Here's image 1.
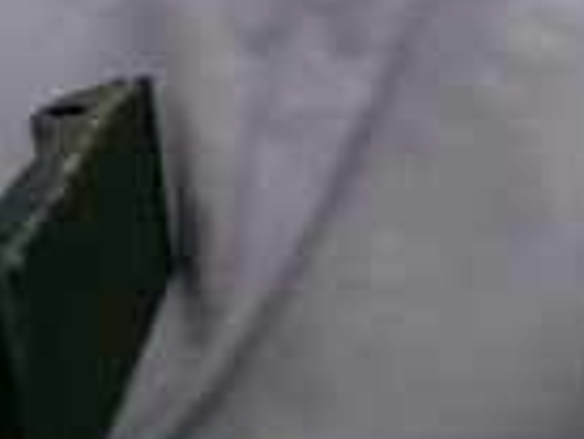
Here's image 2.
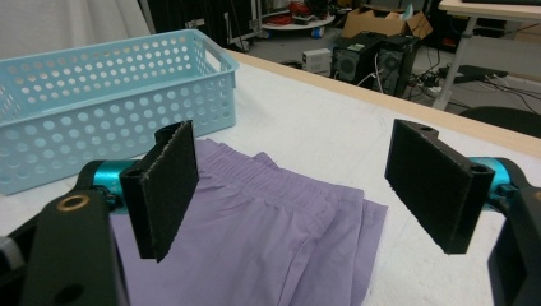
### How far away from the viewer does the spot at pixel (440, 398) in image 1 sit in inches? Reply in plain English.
The photo places the spot at pixel (440, 398) in image 1 at a depth of 3.9 inches.

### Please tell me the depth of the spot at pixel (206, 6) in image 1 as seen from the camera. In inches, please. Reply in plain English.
The spot at pixel (206, 6) in image 1 lies at roughly 4.1 inches from the camera.

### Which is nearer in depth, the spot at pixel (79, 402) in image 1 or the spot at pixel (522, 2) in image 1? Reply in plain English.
Of the spot at pixel (79, 402) in image 1 and the spot at pixel (522, 2) in image 1, the one in front from the camera's view is the spot at pixel (79, 402) in image 1.

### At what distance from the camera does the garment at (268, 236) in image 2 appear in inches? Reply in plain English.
The garment at (268, 236) in image 2 is at a depth of 9.0 inches.

